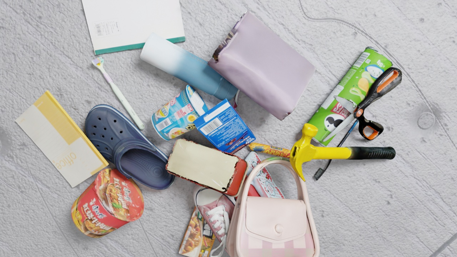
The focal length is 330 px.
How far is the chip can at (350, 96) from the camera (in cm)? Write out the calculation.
Edge pixels: (382, 55), (313, 139)
True size parallel to the image plane ≈ 24.6 cm
Size in the image = √((382 − 313)² + (139 − 55)²) = 109 px
Distance = focal length × true size / size in the image = 330 × 24.6 / 109 = 74.5 cm
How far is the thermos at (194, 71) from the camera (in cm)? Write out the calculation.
Edge pixels: (144, 43), (237, 92)
True size parallel to the image plane ≈ 22.9 cm
Size in the image = √((237 − 144)² + (92 − 43)²) = 105 px
Distance = focal length × true size / size in the image = 330 × 22.9 / 105 = 72.0 cm
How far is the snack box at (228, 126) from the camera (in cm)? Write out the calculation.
Edge pixels: (209, 110), (239, 149)
True size parallel to the image plane ≈ 11.1 cm
Size in the image = √((239 − 209)² + (149 − 110)²) = 49 px
Distance = focal length × true size / size in the image = 330 × 11.1 / 49 = 74.8 cm
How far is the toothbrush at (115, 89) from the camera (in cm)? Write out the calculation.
Edge pixels: (95, 58), (144, 126)
True size parallel to the image plane ≈ 19.3 cm
Size in the image = √((144 − 95)² + (126 − 58)²) = 84 px
Distance = focal length × true size / size in the image = 330 × 19.3 / 84 = 75.8 cm
